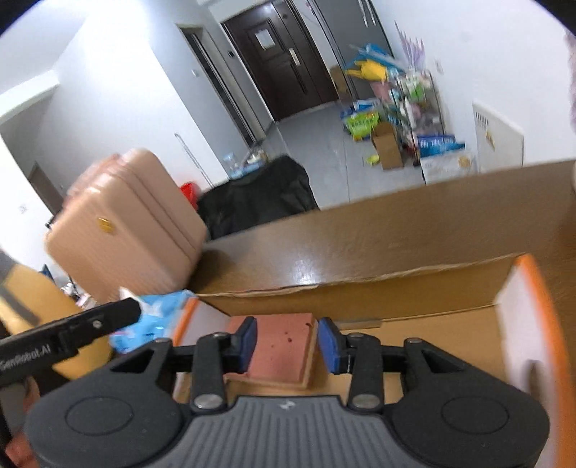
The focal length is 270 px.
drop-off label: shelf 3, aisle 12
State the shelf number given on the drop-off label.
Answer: Shelf 3
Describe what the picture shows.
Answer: A black gripper reaches over an open, shallow box holding a reddish-brown block, with a brown surface behind it and a room with a dark door and assorted items on the floor in the background.
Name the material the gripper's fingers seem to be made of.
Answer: They seem to be made of black plastic.
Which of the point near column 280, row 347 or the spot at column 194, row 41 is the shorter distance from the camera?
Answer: The point near column 280, row 347
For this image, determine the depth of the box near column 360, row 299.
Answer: Roughly 0.23m
